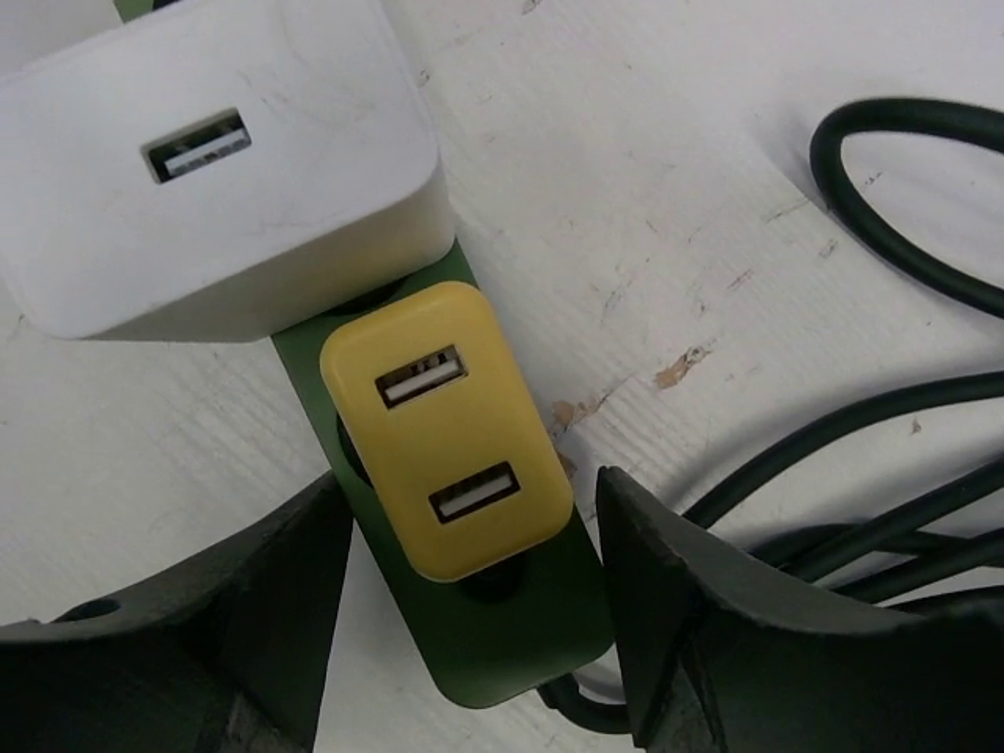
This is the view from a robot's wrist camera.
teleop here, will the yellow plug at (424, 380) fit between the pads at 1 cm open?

no

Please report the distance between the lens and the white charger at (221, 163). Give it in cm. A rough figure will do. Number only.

7

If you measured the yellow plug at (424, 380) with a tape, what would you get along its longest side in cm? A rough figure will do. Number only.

5

